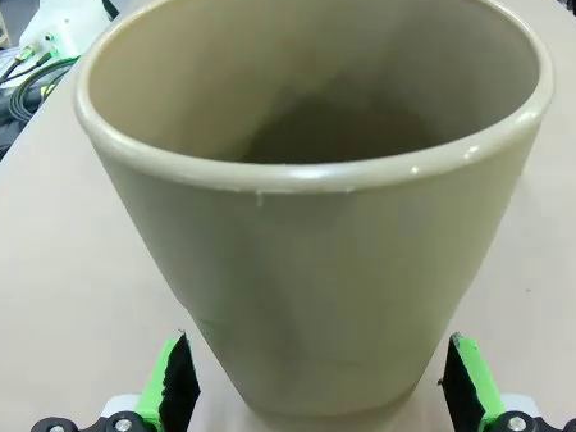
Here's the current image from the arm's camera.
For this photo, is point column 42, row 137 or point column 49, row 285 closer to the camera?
point column 49, row 285
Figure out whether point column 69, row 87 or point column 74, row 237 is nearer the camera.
point column 74, row 237
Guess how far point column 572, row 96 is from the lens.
337 mm
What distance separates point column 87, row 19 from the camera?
729 mm
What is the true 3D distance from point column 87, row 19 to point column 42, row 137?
491 mm
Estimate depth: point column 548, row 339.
194 mm
